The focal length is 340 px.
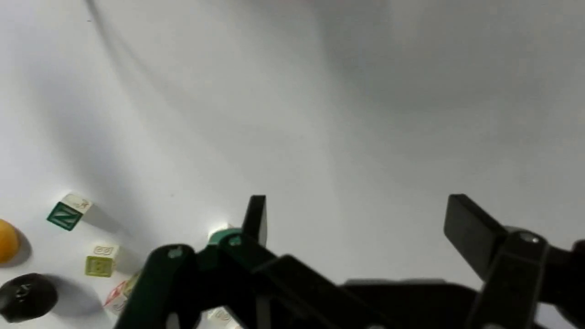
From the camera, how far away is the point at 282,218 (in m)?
0.480

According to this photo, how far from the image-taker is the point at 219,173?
1.442 feet

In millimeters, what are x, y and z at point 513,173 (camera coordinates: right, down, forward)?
(346, 11, 529)

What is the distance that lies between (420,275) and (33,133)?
589mm

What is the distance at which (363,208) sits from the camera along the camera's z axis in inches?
19.70

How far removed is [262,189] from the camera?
0.458m

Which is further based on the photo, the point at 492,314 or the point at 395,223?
the point at 395,223

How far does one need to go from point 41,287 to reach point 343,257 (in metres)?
0.407

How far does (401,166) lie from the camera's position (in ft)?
1.595

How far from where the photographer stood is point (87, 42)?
36.0cm

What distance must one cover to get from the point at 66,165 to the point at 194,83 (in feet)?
0.594

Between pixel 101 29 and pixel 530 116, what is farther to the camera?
pixel 530 116

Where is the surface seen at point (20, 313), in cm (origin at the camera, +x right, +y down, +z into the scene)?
(-32.5, 17.5, 39.9)

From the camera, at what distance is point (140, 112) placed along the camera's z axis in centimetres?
39.5

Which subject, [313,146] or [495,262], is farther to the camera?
[313,146]

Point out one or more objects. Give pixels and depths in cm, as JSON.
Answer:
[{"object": "block", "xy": [65, 215], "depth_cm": 38.8}]

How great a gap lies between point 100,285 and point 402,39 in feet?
1.699

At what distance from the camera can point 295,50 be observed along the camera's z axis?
1.320 feet
